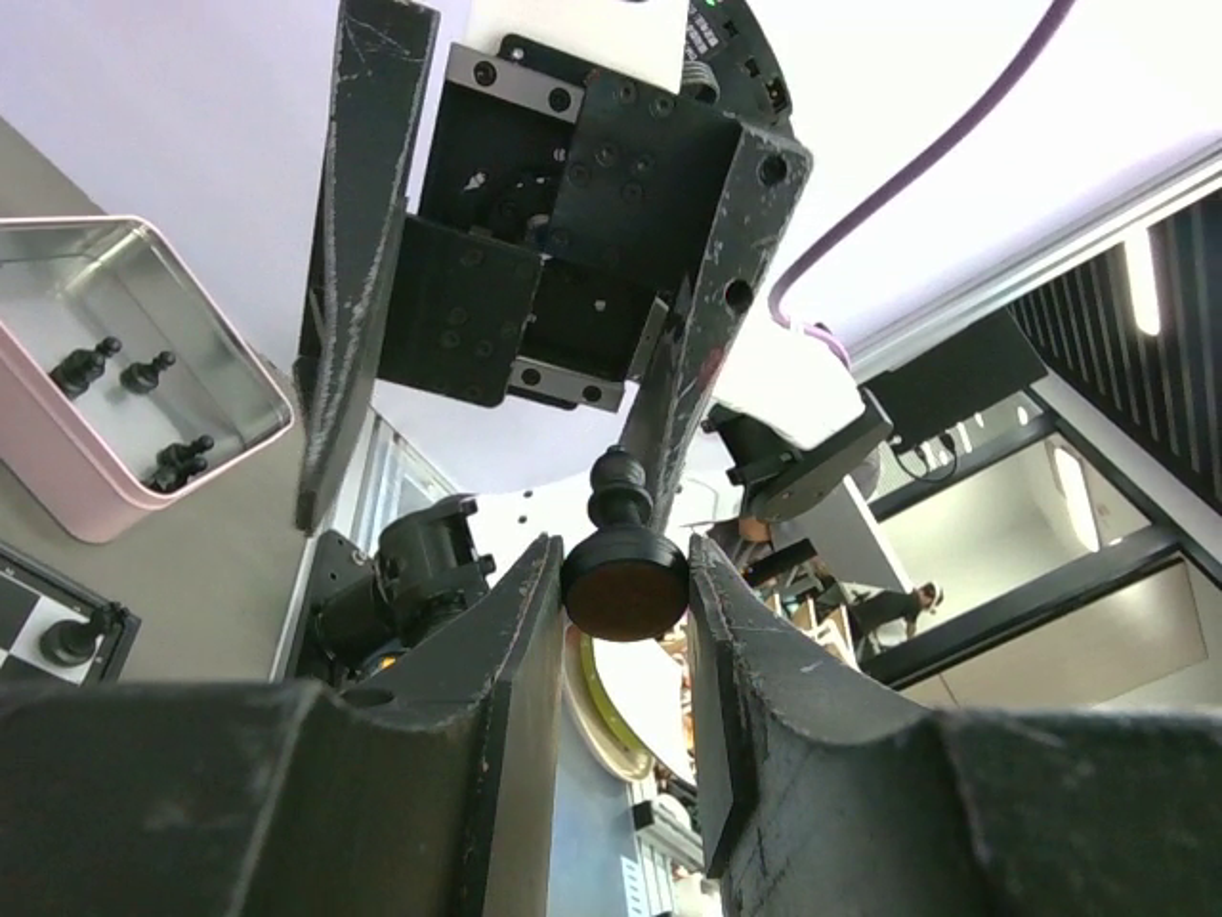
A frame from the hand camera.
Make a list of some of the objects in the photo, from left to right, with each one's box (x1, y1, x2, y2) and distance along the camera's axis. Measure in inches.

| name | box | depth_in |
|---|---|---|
| chess board | [0, 546, 139, 686] | 14.4 |
| pink metal tray | [0, 218, 294, 543] | 20.2 |

